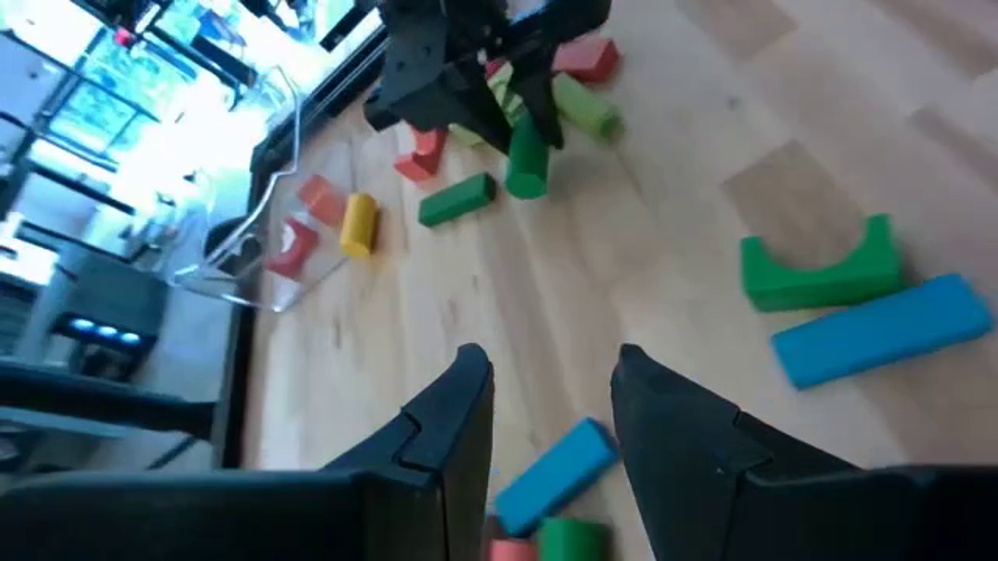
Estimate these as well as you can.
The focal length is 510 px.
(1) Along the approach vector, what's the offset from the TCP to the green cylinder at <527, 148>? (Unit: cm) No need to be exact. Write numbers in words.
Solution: twenty-seven centimetres
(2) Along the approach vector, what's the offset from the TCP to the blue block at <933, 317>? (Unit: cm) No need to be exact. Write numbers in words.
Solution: nine centimetres
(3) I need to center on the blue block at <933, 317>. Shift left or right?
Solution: right
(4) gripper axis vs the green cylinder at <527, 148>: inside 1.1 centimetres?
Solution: no
